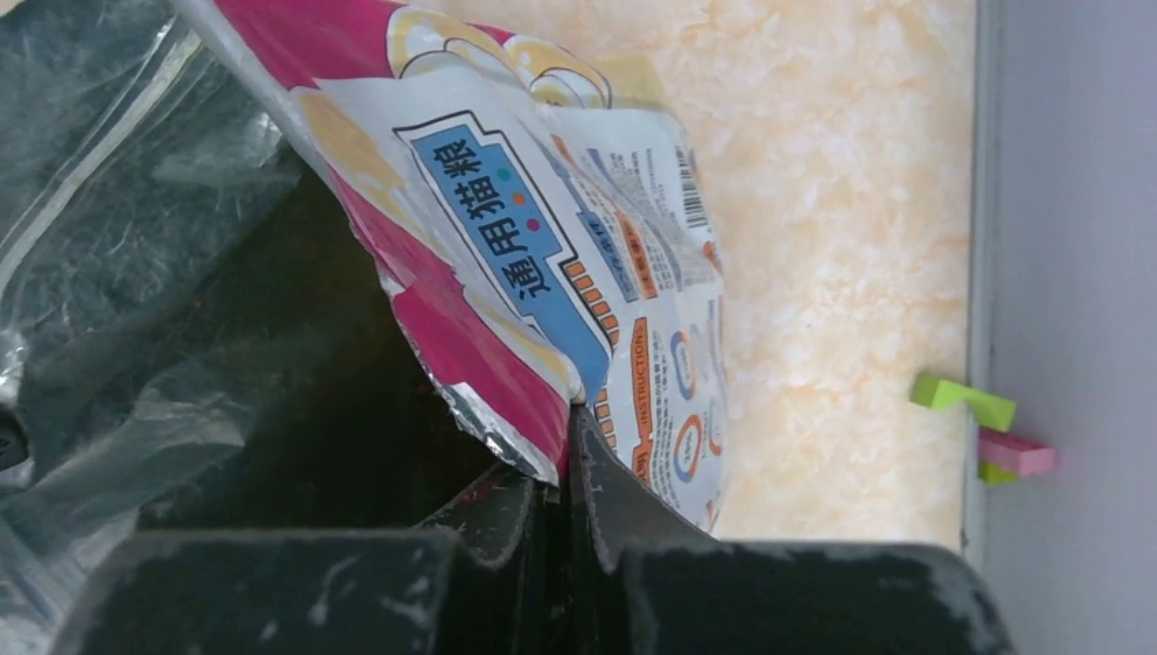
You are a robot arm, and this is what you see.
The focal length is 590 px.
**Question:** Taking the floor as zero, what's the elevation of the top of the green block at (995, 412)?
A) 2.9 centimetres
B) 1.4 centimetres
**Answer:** A) 2.9 centimetres

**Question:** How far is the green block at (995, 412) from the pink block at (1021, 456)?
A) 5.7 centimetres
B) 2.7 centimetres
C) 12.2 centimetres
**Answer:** A) 5.7 centimetres

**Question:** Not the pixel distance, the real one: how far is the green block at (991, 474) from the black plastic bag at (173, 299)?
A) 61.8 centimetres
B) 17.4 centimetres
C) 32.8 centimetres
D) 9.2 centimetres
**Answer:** A) 61.8 centimetres

